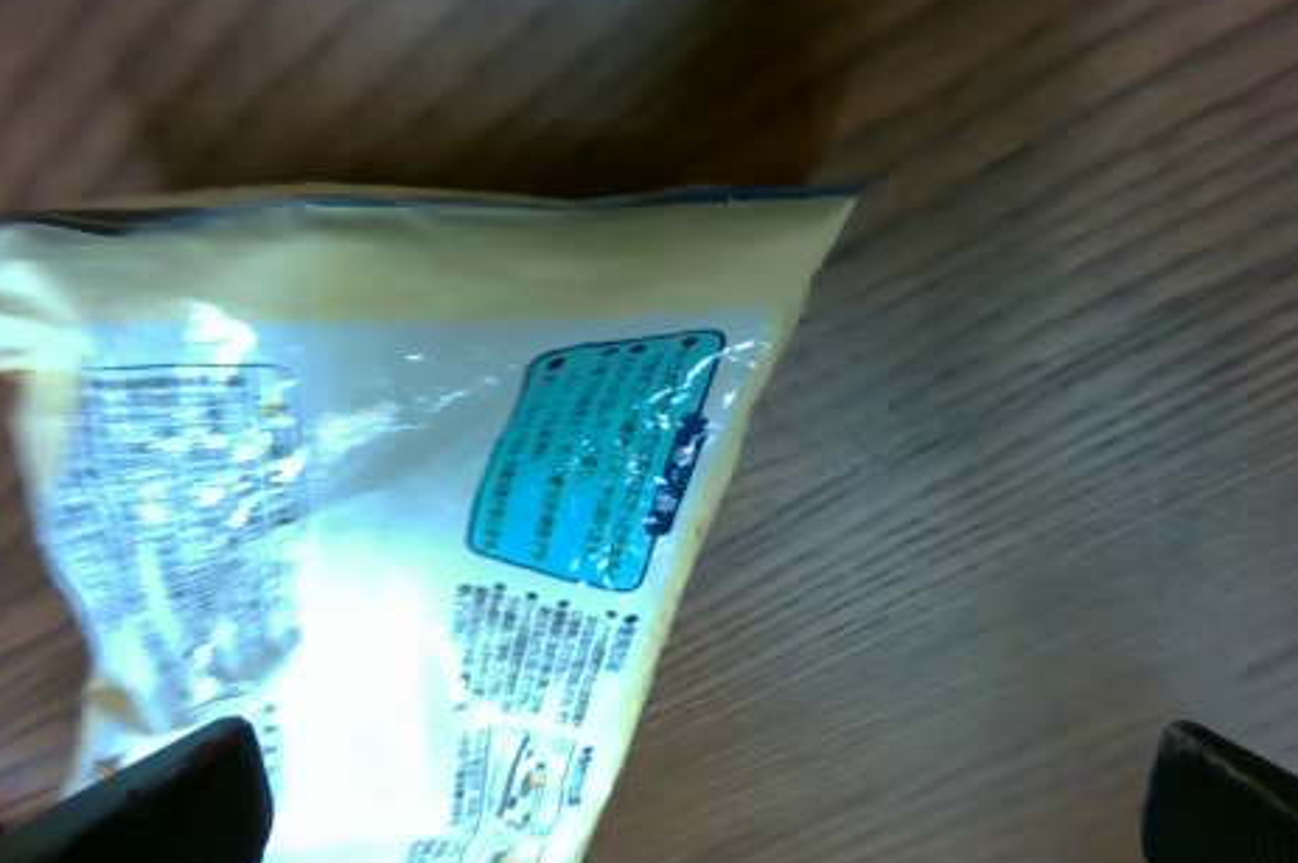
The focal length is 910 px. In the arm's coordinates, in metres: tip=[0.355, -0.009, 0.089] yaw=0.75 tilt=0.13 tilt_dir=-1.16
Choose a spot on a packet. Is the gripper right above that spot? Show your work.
Packet: at (388, 396)
Spot straight below the gripper: (725, 363)
Offset right in the picture ≈ -0.047 m
Offset up in the picture ≈ 0.017 m, after correcting for the viewing angle (in raw pixels, the point is below the landing spot)
Picture right, in the arm's axes = (cos(yaw), sin(yaw)) = (cos(0.75), sin(0.75)) = (0.732, 0.682)
Picture up, in the arm's axes = (-sin(yaw), cos(yaw)) = (-0.682, 0.732)
Move = offset right × picture right + offset up × picture up = -0.047 × (0.732, 0.682) + 0.017 × (-0.682, 0.732) = (-0.046, -0.020) m
Goal = tip + move = (0.355, -0.009) + (-0.046, -0.020) = (0.309, -0.029) m
Length of the move = √((-0.046)² + (-0.020)²) = 0.050 m
Lined up (within 0.02 m)? 0.050 ≥ 0.02, so no
